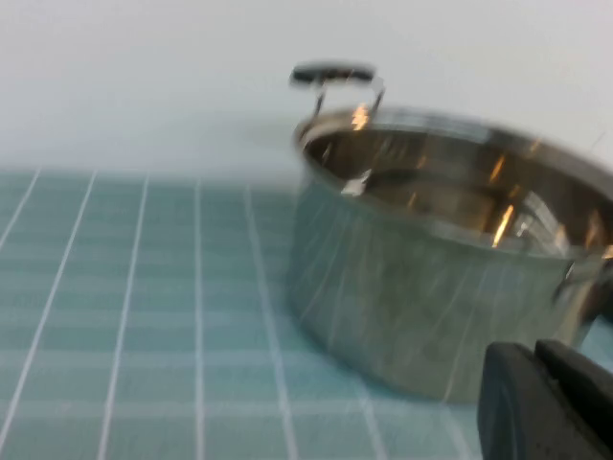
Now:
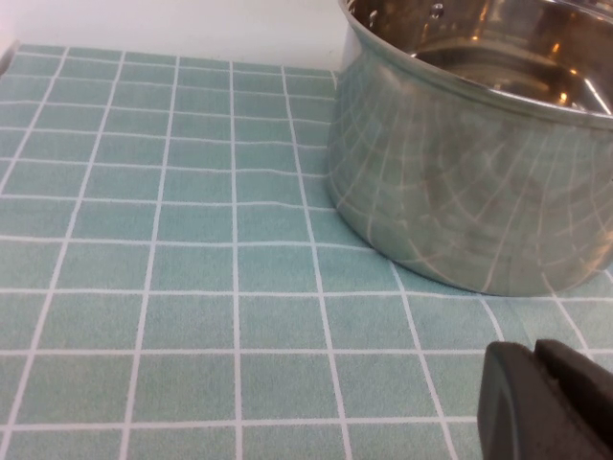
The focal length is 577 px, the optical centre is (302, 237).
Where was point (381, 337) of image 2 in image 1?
[346, 450]
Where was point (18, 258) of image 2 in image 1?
out of view
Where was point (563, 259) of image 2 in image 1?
hidden
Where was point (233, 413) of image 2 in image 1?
out of view
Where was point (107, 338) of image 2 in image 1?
[67, 457]
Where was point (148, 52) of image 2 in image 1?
[119, 174]
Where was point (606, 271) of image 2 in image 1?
hidden
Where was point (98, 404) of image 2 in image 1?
out of view
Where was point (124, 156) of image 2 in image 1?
[91, 272]
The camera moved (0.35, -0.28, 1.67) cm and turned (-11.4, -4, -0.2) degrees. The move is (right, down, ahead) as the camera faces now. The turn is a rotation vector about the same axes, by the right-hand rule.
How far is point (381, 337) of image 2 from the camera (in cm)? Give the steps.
Match in image 1: (346, 450)
Lens distortion: small
Corrected for the turn = (346, 450) rotated by (11.4, 4, 0.2) degrees = (383, 328)
Shift in y = 328 - 337 = -9 px, too small to triangulate
Depth ≈ 32.3 cm
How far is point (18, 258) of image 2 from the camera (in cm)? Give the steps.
Match in image 1: out of view, so can't triangulate
Depth ≈ 33.7 cm
